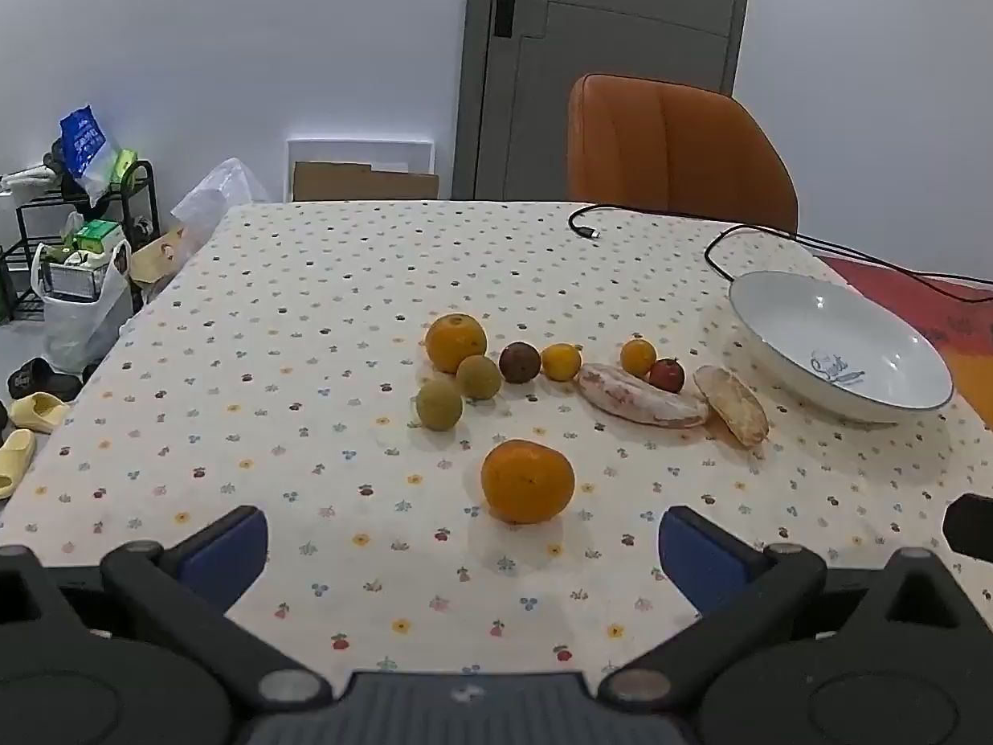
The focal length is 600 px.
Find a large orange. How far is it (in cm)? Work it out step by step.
Location: (528, 480)
Edges: (527, 441), (527, 523)
Apparent span = 523 − 441 = 82 px
Real span ≈ 3.9 cm
Distance = focal length × real span ÷ apparent span = 600 × 3.9 ÷ 82 = 28.5 cm
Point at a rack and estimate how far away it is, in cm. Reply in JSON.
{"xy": [23, 302], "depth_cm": 176.1}
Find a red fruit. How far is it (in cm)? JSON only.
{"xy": [666, 374], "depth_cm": 37.9}
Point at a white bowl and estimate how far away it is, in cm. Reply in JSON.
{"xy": [840, 349], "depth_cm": 45.4}
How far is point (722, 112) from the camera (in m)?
0.86
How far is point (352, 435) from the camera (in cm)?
33.0
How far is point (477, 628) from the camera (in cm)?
23.2
